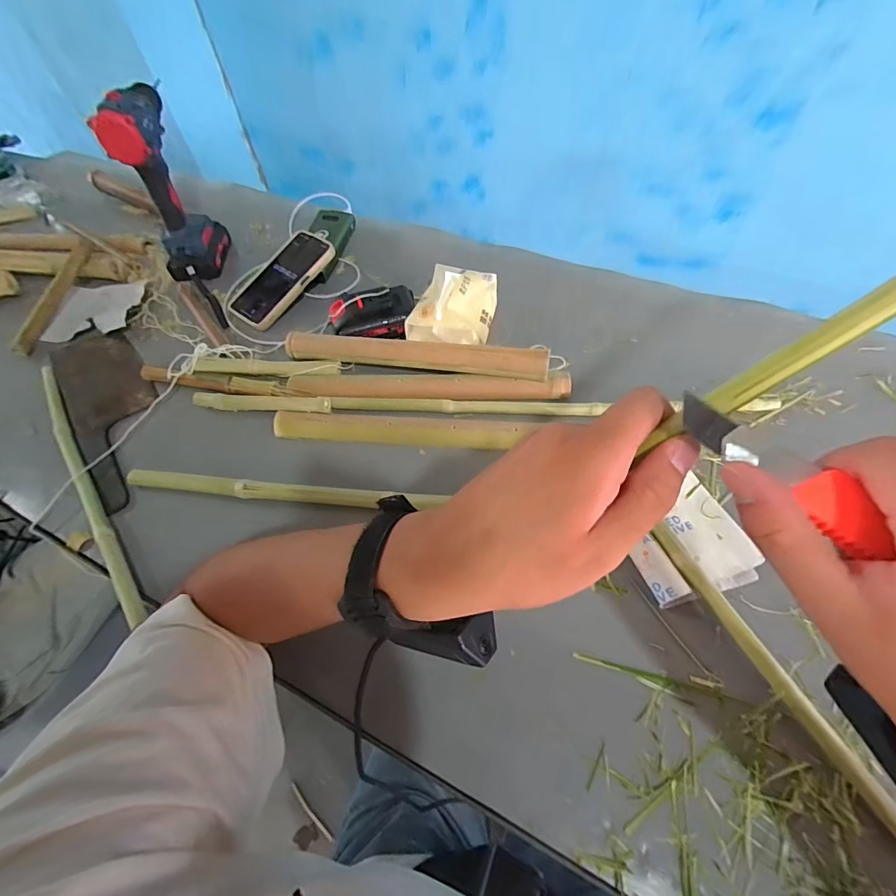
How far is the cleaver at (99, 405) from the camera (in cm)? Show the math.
Edges: (67, 342), (125, 507)
Physical span ≈ 22.0 cm
Span in pixels = √((125 - 67)² + (507 - 342)²) = 175 px
Focal length ≈ 430 px
Distance = focal length × physical span / span in pixels = 430 × 22.0 / 175 = 54.1 cm
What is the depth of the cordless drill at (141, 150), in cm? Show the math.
Edges: (113, 89), (209, 280)
Physical span ≈ 31.3 cm
Span in pixels = √((209 - 113)² + (280 - 89)²) = 214 px
Distance = focal length × physical span / span in pixels = 430 × 31.3 / 214 = 62.9 cm
